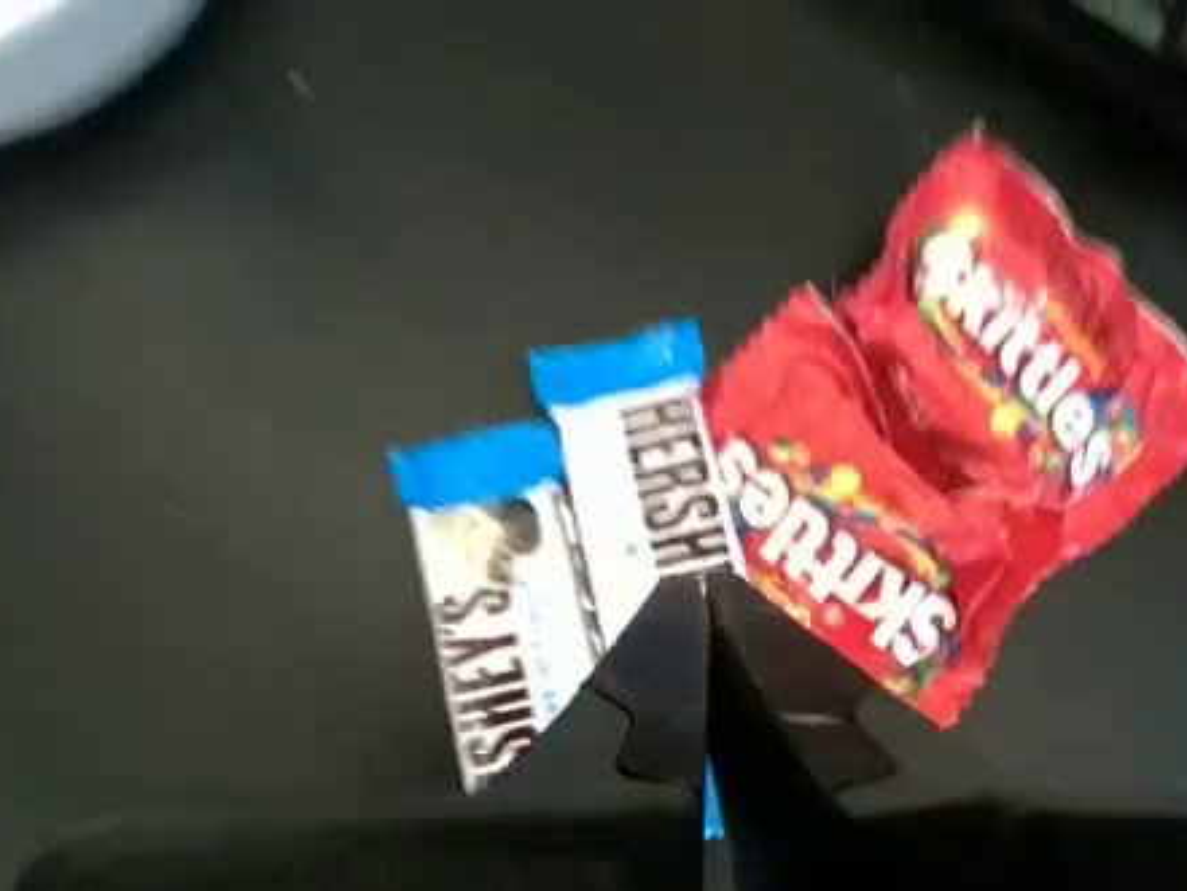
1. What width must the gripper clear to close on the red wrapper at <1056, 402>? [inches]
approximately 2.9 in
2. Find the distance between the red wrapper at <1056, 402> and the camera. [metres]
approximately 0.164 m
